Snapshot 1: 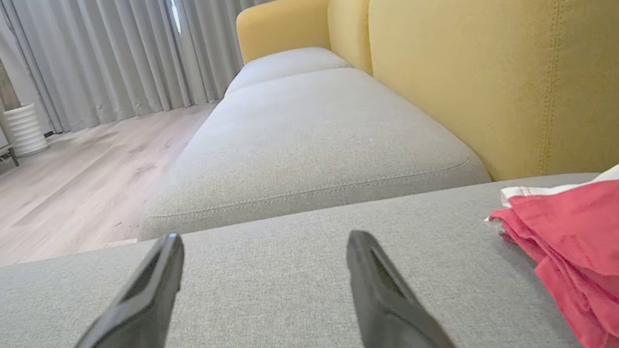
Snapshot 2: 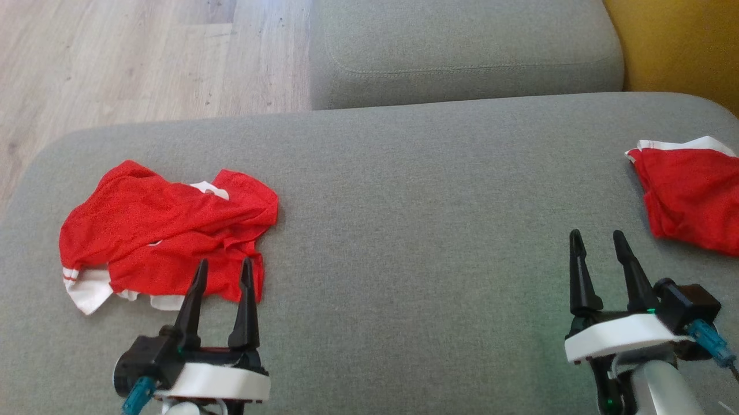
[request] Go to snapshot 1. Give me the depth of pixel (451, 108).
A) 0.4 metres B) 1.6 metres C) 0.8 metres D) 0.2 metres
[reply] C)
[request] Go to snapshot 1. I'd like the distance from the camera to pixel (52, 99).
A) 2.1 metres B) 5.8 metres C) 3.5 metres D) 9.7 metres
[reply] C)
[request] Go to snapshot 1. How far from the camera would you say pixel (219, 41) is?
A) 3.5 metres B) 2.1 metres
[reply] A)
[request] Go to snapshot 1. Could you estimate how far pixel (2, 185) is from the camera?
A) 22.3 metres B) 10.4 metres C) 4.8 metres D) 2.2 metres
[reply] D)
